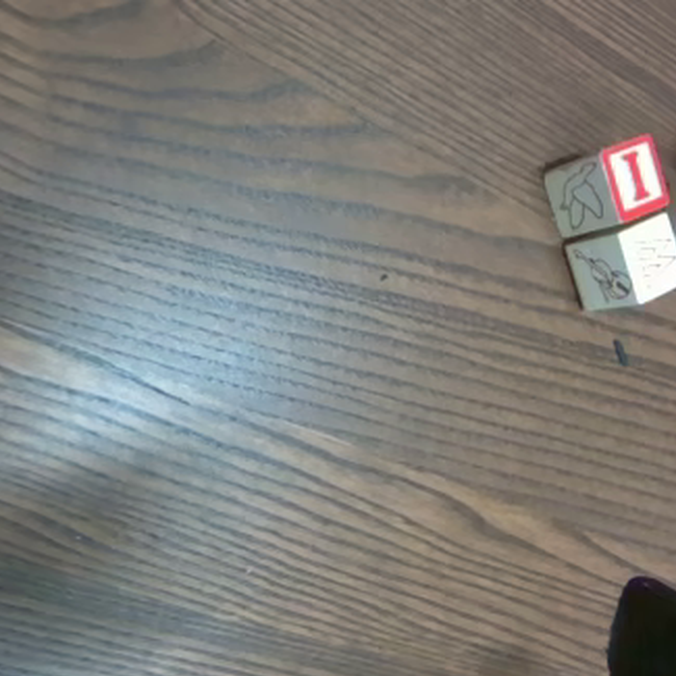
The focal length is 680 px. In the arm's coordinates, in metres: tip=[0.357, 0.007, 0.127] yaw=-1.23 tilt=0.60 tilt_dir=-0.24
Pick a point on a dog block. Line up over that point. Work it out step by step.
Dog block: pixel (604, 188)
Spot straight below the gripper: (98, 491)
Offset right in the picture ~ 0.191 m
Offset up in the picture ~ 0.116 m
Picture right, in the arm's axes = (cos(yaw), sin(yaw)) = (cos(-1.23), sin(-1.23)) = (0.334, -0.942)
Picture up, in the arm's axes = (-sin(yaw), cos(yaw)) = (0.942, 0.334)
Move = offset right * picture right + offset up * picture up = 0.191 * (0.334, -0.942) + 0.116 * (0.942, 0.334) = (0.173, -0.141) m
Goal = tip + move = (0.357, 0.007) + (0.173, -0.141) = (0.530, -0.134) m
Distance to move = sqrt(0.173**2 + (-0.141)**2) = 0.223 m
Already lined up (within 0.02 m)? 0.223 >= 0.02, so no
